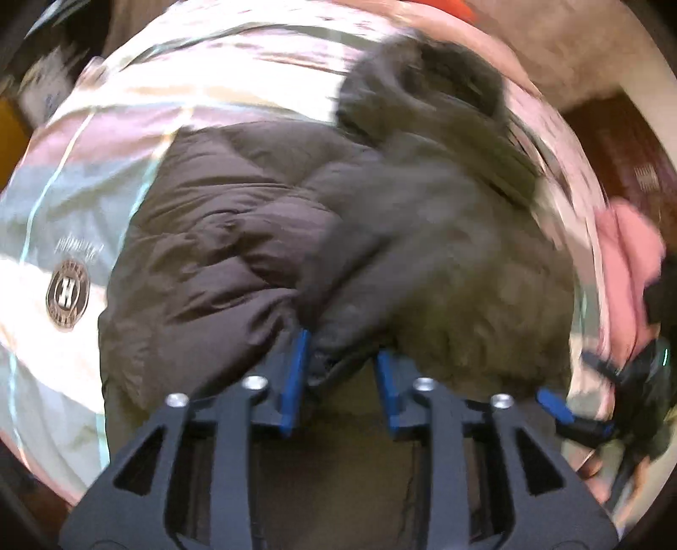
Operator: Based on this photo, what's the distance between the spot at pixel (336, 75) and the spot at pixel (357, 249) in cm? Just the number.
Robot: 42.3
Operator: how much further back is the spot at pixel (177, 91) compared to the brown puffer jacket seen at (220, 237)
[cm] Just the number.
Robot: 13.4
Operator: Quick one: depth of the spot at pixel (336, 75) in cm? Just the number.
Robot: 36.9
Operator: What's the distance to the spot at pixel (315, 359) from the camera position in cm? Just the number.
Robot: 10.4
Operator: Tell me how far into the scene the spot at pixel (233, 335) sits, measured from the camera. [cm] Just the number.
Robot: 10.9
